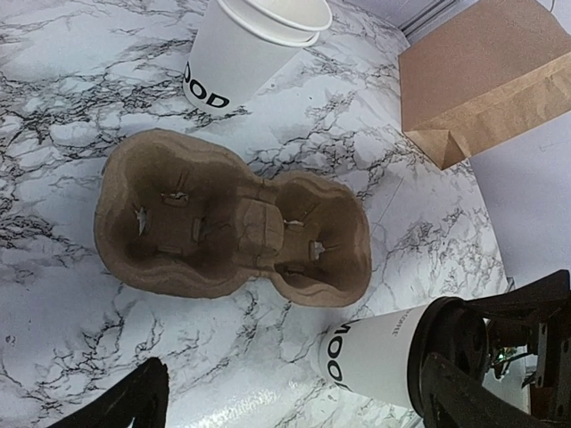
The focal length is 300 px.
- In the actual world, the takeout coffee at x=379, y=356 is how far from the brown cardboard cup carrier at x=233, y=227? Give it in cm.
- Roughly 13.1 centimeters.
- In the actual world, the point at x=499, y=355 is how far from the point at x=277, y=246? Give it in cm.
- Roughly 57.5 centimeters.
- In the actual world, the point at x=323, y=111 is how far from the point at x=198, y=388? Give it in cm.
- Roughly 31.7 centimeters.
- In the actual world, the point at x=106, y=127 is how far from the point at x=269, y=201? Give it in cm.
- Roughly 14.4 centimeters.
- Range to the brown cardboard cup carrier at x=233, y=227? Give it in cm.
- Around 19.5 centimeters.
- How far is the point at x=323, y=111 from me, looking through this camera? Give it in cm.
- Its depth is about 34.7 centimeters.
- What's the range from the camera to the takeout coffee at x=379, y=356? Give it in cm.
- Approximately 18.3 centimeters.
